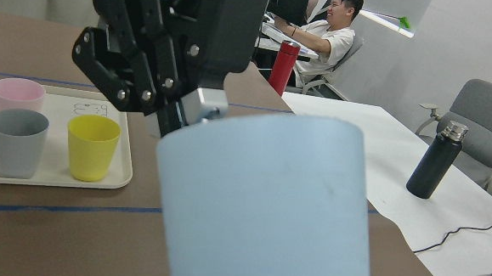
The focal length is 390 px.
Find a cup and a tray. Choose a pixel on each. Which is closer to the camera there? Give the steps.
Cup: at (17, 161), depth ≈ 54.6 cm
Tray: at (65, 103), depth ≈ 78.7 cm
Depths: 54.6 < 78.7
Closer: cup
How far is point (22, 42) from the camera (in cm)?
97.6
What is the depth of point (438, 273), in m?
0.834
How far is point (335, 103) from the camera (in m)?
1.577
